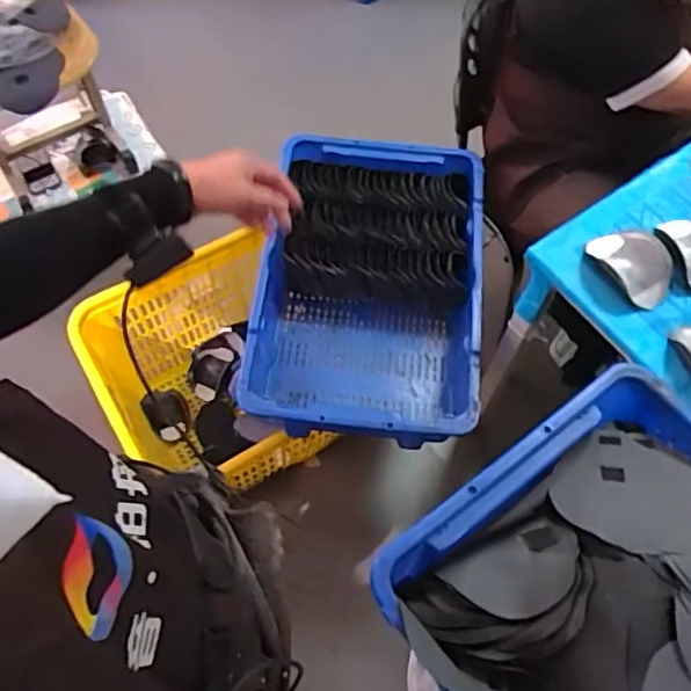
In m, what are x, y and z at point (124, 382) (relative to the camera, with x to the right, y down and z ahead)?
(-0.542, 0.090, 1.664)

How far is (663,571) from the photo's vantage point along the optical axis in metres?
0.724

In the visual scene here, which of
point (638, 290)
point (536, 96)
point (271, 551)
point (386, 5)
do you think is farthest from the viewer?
point (386, 5)

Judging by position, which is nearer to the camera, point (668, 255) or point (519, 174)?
point (668, 255)

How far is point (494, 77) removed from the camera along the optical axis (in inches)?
55.20

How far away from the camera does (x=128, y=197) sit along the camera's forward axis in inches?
25.93

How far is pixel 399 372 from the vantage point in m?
1.393

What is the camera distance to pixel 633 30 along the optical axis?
1.210 m

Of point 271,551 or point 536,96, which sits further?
point 536,96

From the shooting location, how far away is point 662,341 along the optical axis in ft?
3.426

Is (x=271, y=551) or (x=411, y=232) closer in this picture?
(x=271, y=551)

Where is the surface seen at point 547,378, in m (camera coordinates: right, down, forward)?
(0.508, 0.083, 1.703)

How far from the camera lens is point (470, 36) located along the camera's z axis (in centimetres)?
140.4

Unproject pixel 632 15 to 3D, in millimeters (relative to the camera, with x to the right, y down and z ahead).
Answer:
(509, -585, 1202)

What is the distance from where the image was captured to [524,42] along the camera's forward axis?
1.344m

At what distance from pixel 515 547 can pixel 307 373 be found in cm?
72.0

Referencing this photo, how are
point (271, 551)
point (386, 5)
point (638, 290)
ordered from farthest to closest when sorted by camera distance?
point (386, 5) → point (638, 290) → point (271, 551)

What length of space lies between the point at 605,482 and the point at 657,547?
90 millimetres

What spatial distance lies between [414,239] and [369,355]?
257 millimetres

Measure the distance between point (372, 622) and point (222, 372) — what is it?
74.2 cm

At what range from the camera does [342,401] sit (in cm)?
138.2

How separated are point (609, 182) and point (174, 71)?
56.10 inches

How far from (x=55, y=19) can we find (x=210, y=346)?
2.767ft
